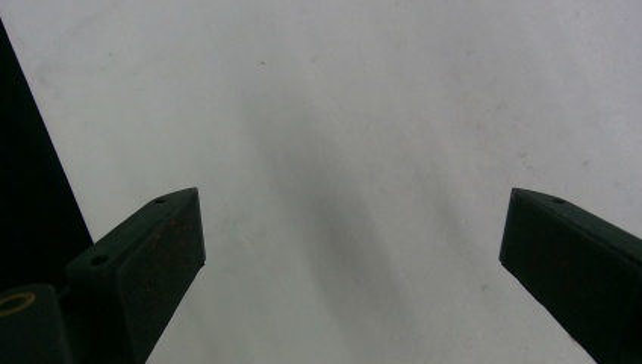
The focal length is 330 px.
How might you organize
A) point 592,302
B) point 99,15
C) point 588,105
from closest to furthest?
point 592,302 → point 588,105 → point 99,15

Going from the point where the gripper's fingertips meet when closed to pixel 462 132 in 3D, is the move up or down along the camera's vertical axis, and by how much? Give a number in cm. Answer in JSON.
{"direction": "up", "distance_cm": 2.7}

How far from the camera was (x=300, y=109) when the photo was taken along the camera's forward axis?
0.150 meters

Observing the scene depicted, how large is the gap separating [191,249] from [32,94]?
0.510 ft

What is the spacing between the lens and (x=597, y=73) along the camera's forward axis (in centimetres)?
13.2

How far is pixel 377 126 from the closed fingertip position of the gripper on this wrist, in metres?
0.048

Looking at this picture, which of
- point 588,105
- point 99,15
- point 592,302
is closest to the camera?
point 592,302

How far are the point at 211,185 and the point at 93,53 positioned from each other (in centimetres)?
9.1

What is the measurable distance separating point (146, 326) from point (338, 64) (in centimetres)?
12.2

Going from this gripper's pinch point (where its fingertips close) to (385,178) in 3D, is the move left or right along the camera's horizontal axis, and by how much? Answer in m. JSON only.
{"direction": "right", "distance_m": 0.020}

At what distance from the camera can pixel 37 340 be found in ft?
0.149

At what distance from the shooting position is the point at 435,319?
145 mm

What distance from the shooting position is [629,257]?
0.061 m

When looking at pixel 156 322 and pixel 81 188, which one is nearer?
pixel 156 322

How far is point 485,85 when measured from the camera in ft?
0.452

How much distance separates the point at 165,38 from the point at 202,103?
0.121 feet

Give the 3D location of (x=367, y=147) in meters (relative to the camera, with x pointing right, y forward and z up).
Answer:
(0.021, 0.146, 0.015)

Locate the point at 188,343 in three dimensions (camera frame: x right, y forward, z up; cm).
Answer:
(-6.6, 16.3, -8.1)

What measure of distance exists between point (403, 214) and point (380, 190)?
0.57 inches

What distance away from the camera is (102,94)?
0.165 m

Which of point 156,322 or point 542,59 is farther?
point 542,59

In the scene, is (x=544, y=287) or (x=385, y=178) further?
(x=385, y=178)

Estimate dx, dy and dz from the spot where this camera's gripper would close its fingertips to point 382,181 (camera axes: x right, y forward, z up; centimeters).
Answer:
(1.8, 3.3, 0.7)

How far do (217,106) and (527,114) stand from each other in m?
0.137

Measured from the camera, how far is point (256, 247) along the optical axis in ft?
0.511

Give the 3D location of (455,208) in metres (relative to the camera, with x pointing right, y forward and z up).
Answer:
(0.058, 0.142, -0.012)

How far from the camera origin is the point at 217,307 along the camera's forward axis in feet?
0.525
